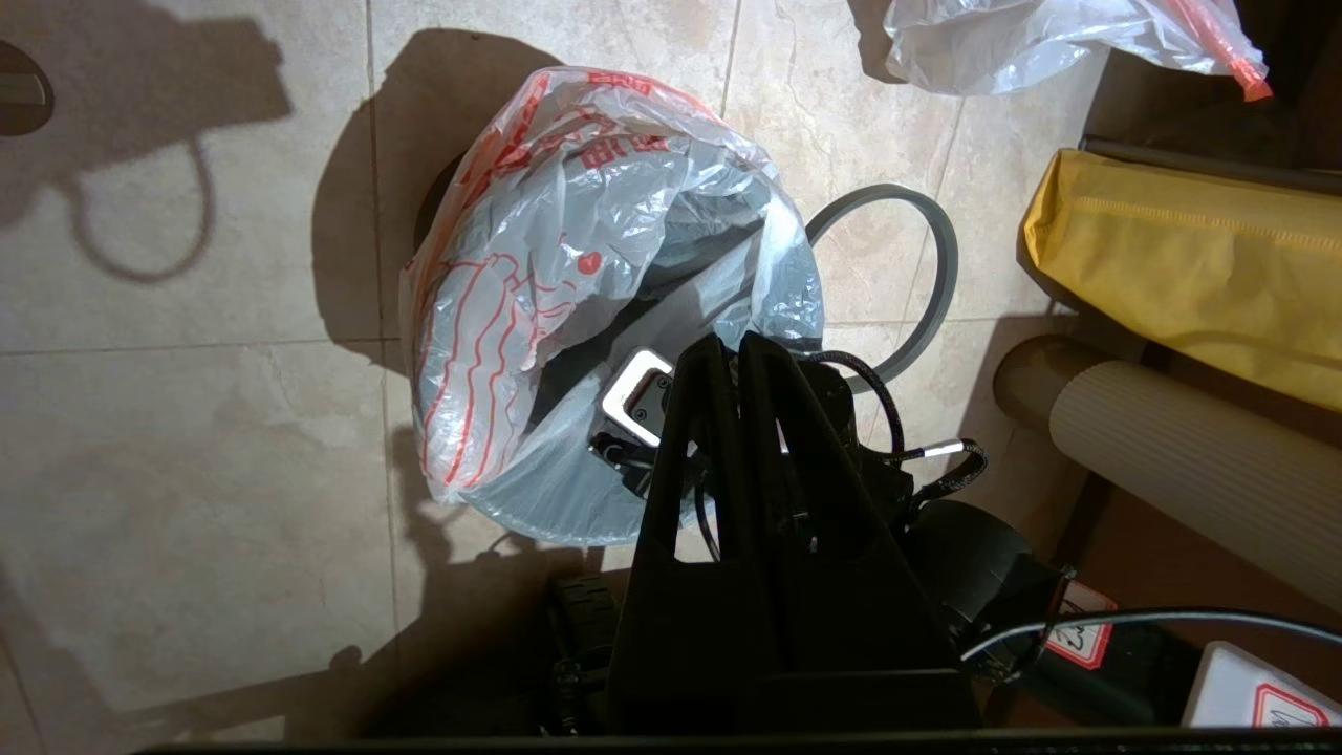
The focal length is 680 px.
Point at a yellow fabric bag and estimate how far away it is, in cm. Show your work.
Position in the image: (1199, 255)
Edges: (1176, 349), (1207, 176)
Apparent size = √((1207 - 1176)² + (349 - 176)²) = 176 px
Real size ≈ 19.3 cm
Depth = focal length × real size / apparent size = 680 × 19.3 / 176 = 74.6 cm
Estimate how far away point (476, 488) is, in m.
0.374
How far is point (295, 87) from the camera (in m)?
0.503
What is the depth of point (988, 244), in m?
0.851
